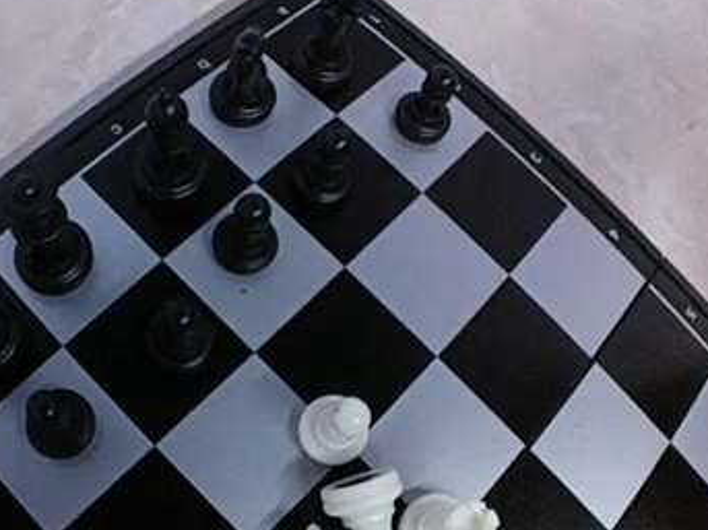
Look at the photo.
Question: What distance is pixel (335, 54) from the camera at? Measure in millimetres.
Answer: 192

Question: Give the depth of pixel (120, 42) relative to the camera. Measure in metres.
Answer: 0.212

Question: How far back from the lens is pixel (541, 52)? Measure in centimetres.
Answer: 24.8

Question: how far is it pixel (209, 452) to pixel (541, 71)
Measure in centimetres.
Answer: 17.0

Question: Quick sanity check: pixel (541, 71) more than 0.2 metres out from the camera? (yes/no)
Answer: Yes.

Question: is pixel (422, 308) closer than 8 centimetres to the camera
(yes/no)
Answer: No.

